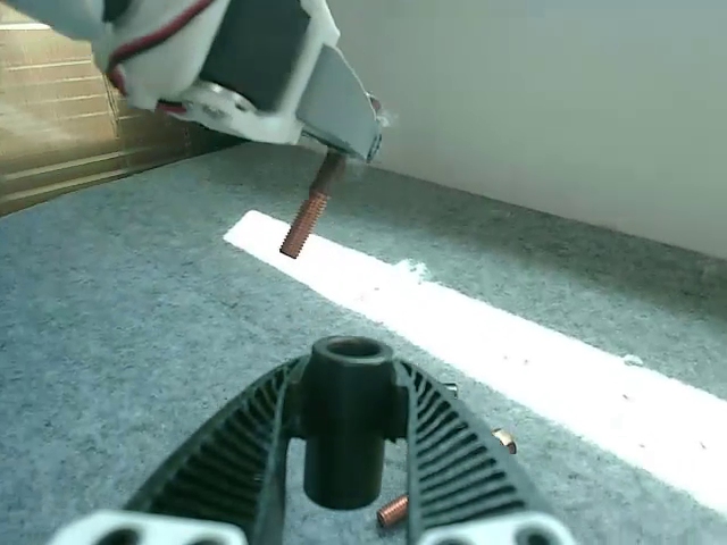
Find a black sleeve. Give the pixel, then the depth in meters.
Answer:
(343,453), 0.117 meters

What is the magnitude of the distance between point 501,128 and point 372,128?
35.9 cm

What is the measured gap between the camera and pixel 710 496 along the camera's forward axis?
238mm

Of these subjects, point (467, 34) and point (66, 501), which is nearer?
point (66, 501)

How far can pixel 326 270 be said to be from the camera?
1.409ft

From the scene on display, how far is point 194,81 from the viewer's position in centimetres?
13.0

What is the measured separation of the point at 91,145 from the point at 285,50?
0.623 metres

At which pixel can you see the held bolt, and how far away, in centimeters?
[304, 217], 21.4 centimeters

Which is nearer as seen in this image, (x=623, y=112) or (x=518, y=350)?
(x=518, y=350)

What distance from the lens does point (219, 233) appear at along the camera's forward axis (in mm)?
501

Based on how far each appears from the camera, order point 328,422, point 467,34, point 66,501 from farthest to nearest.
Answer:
point 467,34, point 66,501, point 328,422

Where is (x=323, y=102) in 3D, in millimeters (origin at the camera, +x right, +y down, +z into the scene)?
(-16, -52, 157)

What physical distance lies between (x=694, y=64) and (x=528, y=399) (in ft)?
0.936

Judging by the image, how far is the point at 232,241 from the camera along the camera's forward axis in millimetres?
484

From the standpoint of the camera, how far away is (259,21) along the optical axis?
5.20 inches

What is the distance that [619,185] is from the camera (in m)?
0.454

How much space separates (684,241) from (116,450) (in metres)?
0.449

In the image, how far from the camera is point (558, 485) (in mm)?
247

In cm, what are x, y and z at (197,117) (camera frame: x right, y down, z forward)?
(-4.9, -4.2, 13.9)
